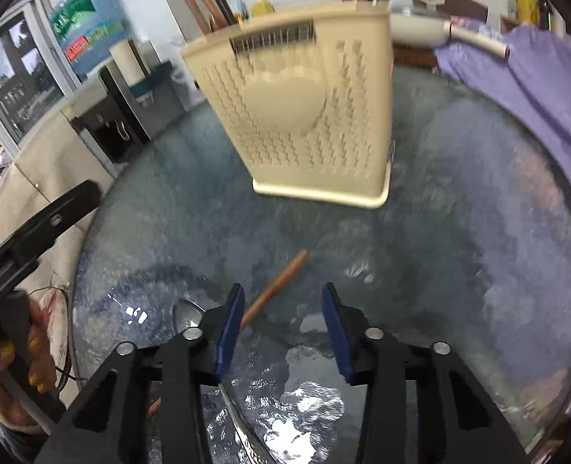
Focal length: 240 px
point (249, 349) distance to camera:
154 millimetres.
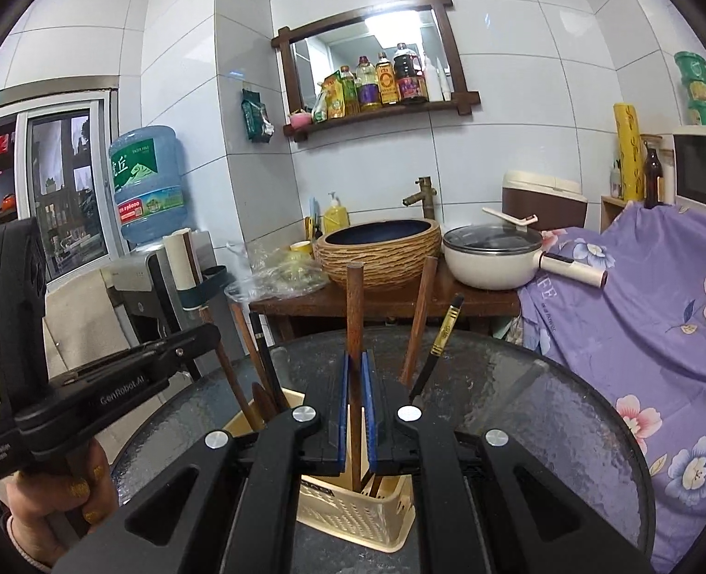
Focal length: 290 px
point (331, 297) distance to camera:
816 millimetres.
